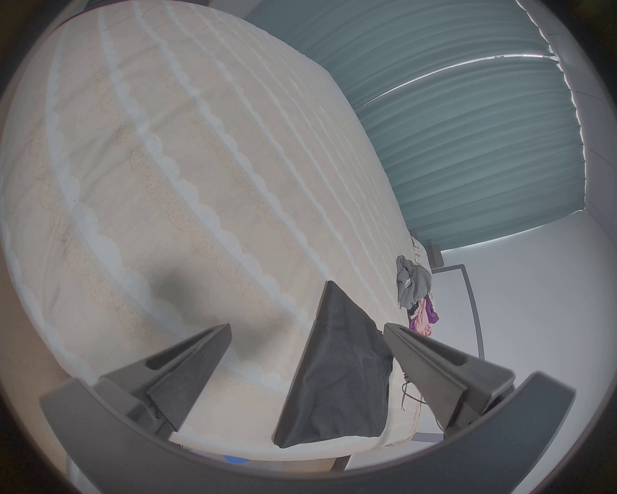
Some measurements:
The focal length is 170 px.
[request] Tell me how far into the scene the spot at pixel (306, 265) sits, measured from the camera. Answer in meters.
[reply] ~0.209 m.
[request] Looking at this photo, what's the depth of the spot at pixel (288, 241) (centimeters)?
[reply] ~19.4 cm.
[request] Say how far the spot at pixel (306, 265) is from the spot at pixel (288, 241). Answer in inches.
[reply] ~1.6 in.
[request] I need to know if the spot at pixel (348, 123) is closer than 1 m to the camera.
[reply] Yes.
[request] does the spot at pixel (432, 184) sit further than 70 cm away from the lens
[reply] Yes.
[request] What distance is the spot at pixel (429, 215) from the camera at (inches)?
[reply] ~58.0 in.
